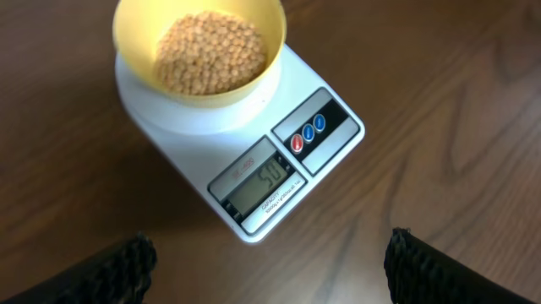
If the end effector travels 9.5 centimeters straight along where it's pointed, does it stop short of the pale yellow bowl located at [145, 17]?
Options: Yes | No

Yes

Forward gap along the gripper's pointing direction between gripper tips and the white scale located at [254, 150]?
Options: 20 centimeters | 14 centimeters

14 centimeters

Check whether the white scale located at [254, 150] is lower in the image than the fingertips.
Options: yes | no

no

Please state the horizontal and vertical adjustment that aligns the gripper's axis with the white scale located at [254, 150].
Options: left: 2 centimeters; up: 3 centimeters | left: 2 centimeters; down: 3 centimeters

left: 2 centimeters; down: 3 centimeters

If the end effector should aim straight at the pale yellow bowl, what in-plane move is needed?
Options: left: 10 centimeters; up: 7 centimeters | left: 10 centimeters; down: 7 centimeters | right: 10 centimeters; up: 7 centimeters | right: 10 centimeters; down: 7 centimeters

left: 10 centimeters; up: 7 centimeters

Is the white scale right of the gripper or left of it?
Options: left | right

left

